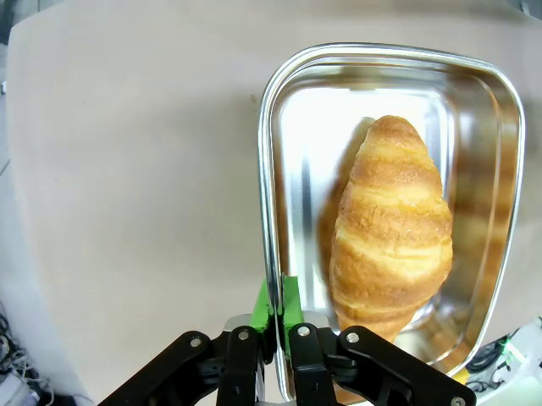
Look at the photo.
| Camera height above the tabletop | 0.327 m |
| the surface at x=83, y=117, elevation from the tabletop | 0.000 m |
